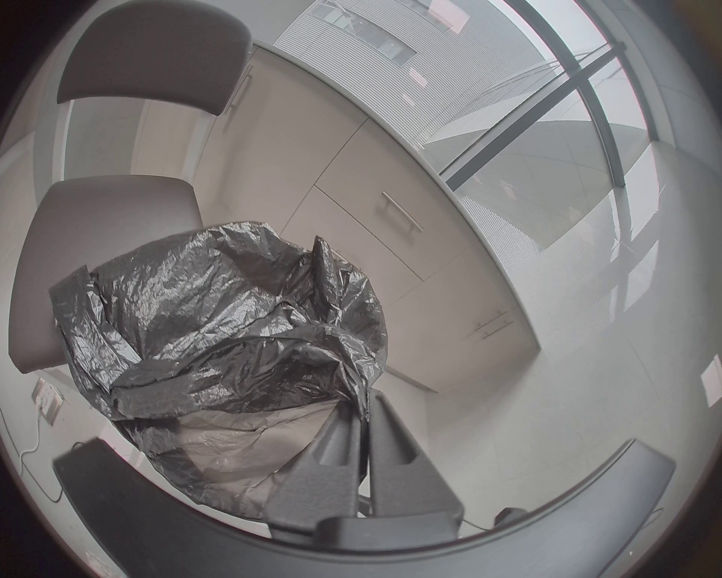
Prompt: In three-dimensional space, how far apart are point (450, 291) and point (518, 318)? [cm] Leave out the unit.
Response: 37.7

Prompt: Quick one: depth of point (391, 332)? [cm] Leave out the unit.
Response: 79.5

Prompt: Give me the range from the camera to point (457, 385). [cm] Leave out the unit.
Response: 105.1

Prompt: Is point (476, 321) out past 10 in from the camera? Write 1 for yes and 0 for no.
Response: 1

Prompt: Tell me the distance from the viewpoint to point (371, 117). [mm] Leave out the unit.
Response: 362

